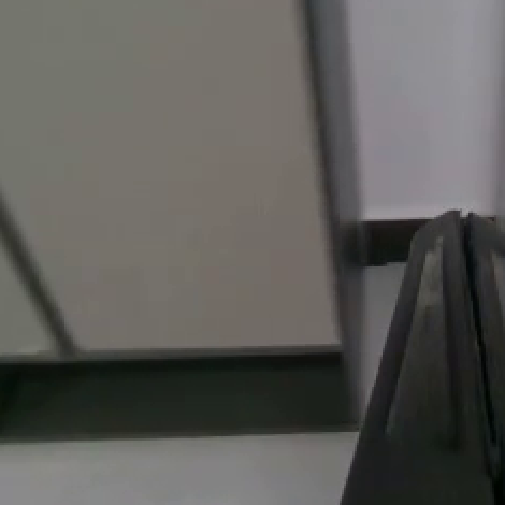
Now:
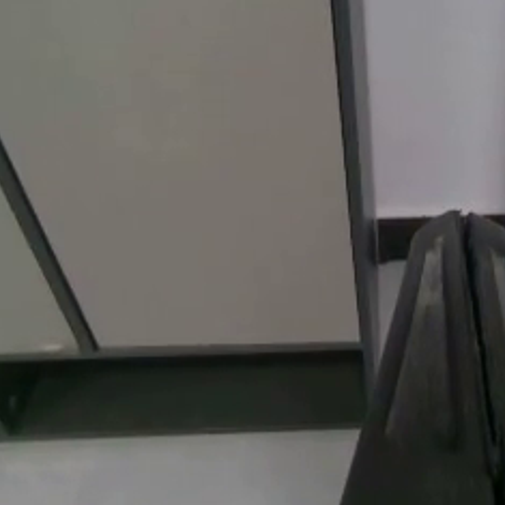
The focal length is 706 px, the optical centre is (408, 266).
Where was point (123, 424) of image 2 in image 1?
[107, 427]
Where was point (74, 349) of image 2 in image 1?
[55, 352]
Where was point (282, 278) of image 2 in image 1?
[262, 281]
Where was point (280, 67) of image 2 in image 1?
[254, 70]
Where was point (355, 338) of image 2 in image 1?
[336, 341]
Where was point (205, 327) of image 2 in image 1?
[186, 331]
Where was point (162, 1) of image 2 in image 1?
[133, 3]
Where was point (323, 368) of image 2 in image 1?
[308, 371]
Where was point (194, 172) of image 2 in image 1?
[171, 176]
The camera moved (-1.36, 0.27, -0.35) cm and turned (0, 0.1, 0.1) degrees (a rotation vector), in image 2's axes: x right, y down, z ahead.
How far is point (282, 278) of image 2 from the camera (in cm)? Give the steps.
Same point in image 1: (262, 281)
Lens distortion: small
Corrected for the turn = (262, 281) rotated by (0, -0.1, -0.1) degrees = (261, 281)
Parallax in x = 261 − 282 = -21 px
Pixels from centre = 261 − 408 = -147 px
Depth = (focal length × move right − pixels from centre × move ahead) ÷ parallax = (706 × (-1.36) − (-147) × (-0.35)) ÷ (-21) = (-960.16 − 51.45) ÷ (-21) = -1011.61 ÷ (-21) = 48.2 cm
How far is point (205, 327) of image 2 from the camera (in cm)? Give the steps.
Same point in image 1: (186, 331)
Lens distortion: small
Corrected for the turn = (186, 331) rotated by (0, -0.1, -0.1) degrees = (185, 331)
Parallax in x = 185 − 205 = -20 px
Pixels from centre = 185 − 408 = -223 px
Depth = (focal length × move right − pixels from centre × move ahead) ÷ parallax = (706 × (-1.36) − (-223) × (-0.35)) ÷ (-20) = (-960.16 − 78.05) ÷ (-20) = -1038.21 ÷ (-20) = 51.9 cm
